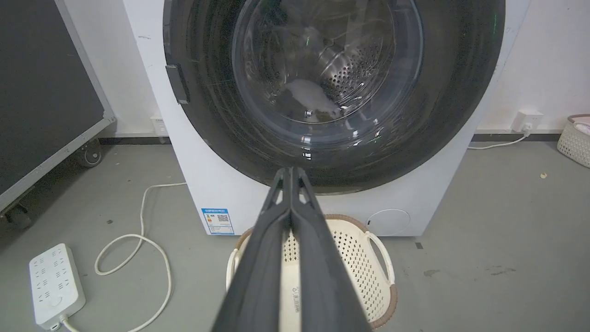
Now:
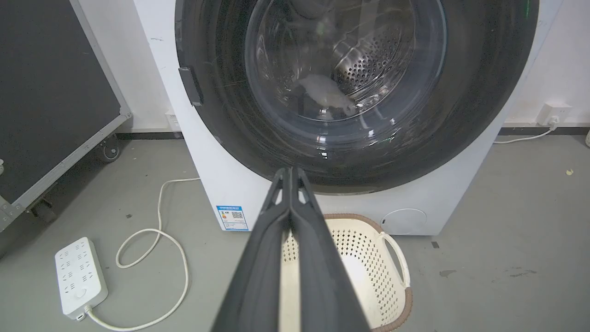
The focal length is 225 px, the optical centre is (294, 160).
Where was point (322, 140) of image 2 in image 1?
[307, 140]
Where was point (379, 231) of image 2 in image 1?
[364, 231]
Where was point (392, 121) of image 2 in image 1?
[375, 121]
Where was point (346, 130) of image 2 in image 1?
[330, 131]
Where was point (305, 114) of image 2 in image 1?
[291, 116]
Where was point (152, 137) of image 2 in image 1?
[136, 142]
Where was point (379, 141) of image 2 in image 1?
[363, 141]
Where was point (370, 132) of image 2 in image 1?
[355, 132]
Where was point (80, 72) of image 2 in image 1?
[63, 74]
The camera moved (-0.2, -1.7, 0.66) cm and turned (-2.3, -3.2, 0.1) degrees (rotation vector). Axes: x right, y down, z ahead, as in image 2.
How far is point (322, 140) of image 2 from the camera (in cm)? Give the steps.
In image 1: (307, 140)
Lens distortion: small
Corrected for the turn = (307, 140) rotated by (2.3, 3.2, -0.1) degrees = (320, 131)
Disparity in y = 131 - 140 = -9 px, too small to triangulate
Estimated depth ≈ 45.3 cm
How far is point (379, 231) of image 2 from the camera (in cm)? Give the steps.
In image 1: (364, 231)
Lens distortion: small
Corrected for the turn = (364, 231) rotated by (2.3, 3.2, -0.1) degrees = (377, 222)
Disparity in y = 222 - 231 = -9 px, too small to triangulate
Estimated depth ≈ 49.5 cm
